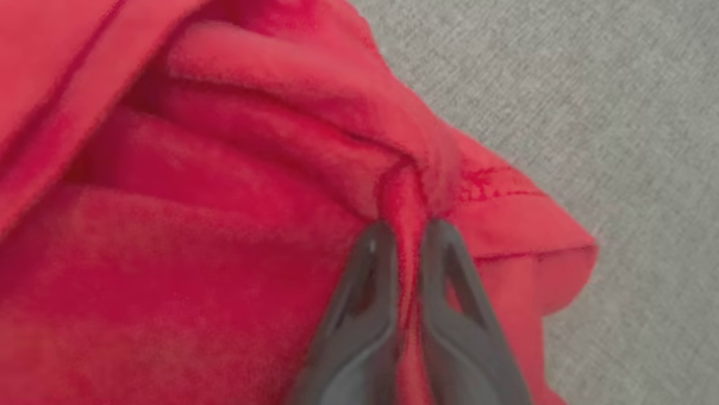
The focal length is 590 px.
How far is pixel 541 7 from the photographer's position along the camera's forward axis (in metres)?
0.163

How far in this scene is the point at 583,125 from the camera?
15.1 centimetres

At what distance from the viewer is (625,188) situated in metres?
0.148

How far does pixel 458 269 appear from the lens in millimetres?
87

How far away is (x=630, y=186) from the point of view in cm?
14.9

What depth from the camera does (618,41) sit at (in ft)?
0.543

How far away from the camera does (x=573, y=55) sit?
6.26 inches

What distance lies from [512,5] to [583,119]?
0.039 metres

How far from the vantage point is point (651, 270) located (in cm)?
14.1

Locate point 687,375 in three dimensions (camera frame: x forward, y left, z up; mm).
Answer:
(135, -81, -43)

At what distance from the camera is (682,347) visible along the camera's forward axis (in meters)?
0.137

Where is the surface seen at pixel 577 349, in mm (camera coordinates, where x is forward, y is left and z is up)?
(130, -50, -34)

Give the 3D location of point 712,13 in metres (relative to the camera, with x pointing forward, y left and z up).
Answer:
(0.182, -0.119, 0.064)
